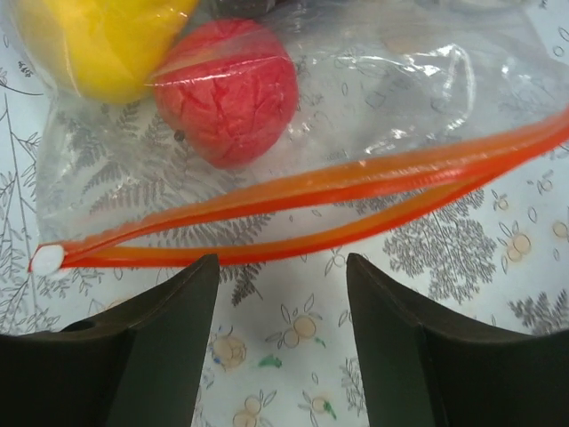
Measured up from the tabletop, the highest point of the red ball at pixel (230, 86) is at 0.051 metres.
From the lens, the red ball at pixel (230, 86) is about 0.154 metres away.
